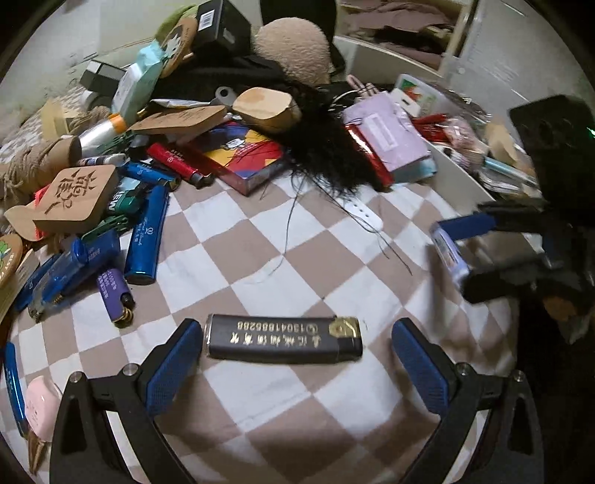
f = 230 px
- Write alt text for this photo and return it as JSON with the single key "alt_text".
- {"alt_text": "Robot grippers with blue pads over a checkered cloth, with a dark rectangular object bearing gold lettering in the middle and a pile of assorted small items behind it."}
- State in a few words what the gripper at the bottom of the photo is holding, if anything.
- Nothing, its jaws are open
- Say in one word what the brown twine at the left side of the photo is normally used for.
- Tying
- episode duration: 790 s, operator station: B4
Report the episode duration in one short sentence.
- The episode duration is 790 s.
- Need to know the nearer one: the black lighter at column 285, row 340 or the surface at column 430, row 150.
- the black lighter at column 285, row 340
